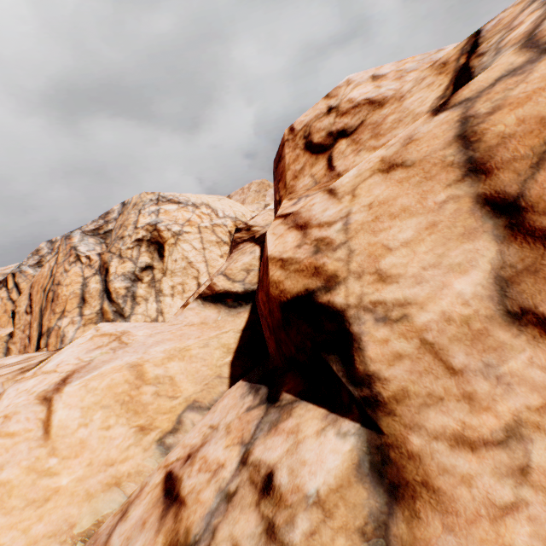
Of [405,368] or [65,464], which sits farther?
[65,464]

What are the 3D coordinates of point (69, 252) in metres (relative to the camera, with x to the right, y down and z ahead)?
(-14.29, -1.47, 19.17)

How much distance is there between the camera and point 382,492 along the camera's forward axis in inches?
76.2

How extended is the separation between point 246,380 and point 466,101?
169 inches

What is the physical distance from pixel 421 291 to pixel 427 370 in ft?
2.09

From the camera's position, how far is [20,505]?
3707 mm

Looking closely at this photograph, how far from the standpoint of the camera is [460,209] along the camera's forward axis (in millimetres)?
2377

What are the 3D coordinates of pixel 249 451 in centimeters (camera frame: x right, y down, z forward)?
(-22, 171, 261)

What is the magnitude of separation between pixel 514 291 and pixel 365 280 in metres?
1.08

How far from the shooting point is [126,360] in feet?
18.2

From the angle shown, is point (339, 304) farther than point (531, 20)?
No

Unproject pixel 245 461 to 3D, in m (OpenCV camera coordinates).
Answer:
(-0.26, 1.75, 2.54)

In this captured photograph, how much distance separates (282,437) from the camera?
253 centimetres

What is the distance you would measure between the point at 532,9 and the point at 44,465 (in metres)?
9.01

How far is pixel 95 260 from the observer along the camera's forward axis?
17.7m

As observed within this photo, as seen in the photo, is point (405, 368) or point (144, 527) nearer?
point (405, 368)

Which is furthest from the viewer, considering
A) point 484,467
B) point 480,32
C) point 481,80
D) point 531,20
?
point 480,32

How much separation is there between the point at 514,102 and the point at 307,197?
2835 mm

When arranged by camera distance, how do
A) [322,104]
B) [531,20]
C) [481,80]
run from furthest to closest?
[322,104]
[531,20]
[481,80]

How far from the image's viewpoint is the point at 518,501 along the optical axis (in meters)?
1.66

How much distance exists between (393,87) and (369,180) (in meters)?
3.27

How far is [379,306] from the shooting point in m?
2.47

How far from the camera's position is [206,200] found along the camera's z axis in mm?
20344
